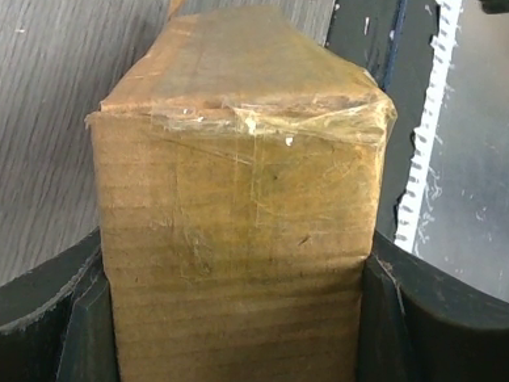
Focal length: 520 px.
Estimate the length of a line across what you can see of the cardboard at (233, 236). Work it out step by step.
Real size ≈ 5.1 cm
Edge pixels: (102, 236), (371, 236)
Apparent size = 371 - 102 = 269 px
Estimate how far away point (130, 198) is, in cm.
9.1
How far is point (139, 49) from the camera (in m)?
0.264
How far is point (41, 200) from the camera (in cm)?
23.8
